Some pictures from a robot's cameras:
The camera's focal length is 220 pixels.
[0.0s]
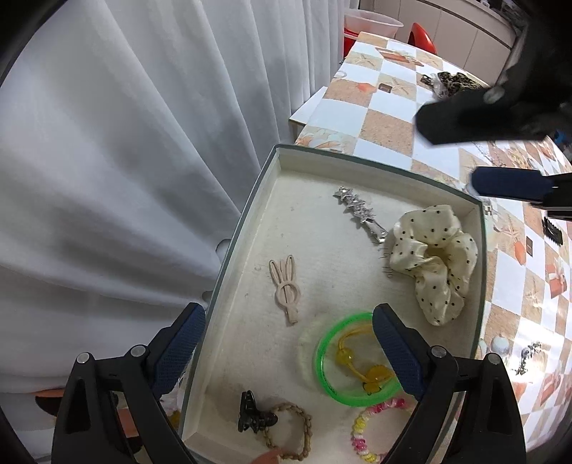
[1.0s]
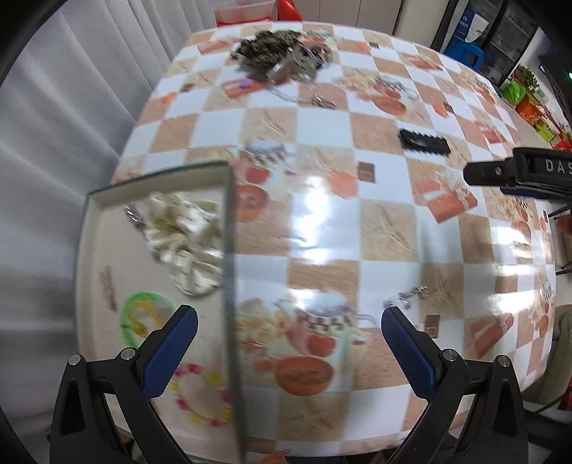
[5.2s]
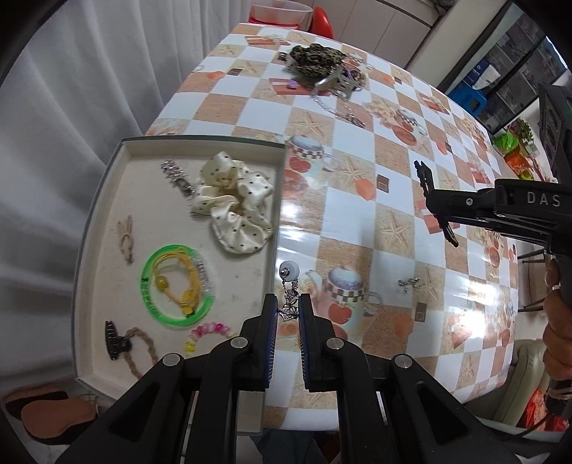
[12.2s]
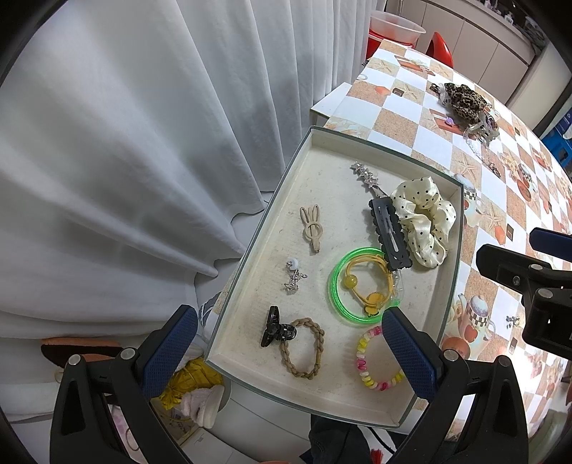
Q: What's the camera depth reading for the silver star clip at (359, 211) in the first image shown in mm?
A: 190 millimetres
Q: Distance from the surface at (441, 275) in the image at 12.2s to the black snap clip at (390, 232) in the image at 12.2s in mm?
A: 85 millimetres
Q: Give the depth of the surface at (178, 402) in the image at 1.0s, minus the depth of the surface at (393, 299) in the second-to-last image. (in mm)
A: -70 millimetres
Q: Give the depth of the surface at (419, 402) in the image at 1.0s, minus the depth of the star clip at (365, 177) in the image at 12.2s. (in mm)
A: -93 millimetres
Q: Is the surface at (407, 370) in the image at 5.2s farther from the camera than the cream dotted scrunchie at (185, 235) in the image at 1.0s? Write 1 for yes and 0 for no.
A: 0
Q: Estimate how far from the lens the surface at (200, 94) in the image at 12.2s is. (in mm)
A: 319 millimetres
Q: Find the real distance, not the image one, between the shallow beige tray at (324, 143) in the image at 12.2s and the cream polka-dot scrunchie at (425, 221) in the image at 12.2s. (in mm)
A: 158 millimetres
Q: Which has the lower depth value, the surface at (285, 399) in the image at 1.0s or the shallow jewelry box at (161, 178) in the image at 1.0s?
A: the surface at (285, 399) in the image at 1.0s
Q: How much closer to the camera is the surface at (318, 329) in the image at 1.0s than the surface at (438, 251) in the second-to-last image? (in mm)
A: 80 millimetres
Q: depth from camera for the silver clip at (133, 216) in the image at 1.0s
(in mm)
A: 213 millimetres
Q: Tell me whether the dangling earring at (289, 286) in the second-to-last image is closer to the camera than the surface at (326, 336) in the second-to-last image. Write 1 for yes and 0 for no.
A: 0
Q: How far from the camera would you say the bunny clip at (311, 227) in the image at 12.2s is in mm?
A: 239 millimetres
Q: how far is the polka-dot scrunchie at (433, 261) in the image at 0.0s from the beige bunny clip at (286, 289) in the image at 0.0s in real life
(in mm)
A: 121 millimetres
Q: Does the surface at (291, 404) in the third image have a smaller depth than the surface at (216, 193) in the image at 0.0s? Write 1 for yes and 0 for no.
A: 1
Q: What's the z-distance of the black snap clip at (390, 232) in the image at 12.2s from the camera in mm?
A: 211 millimetres
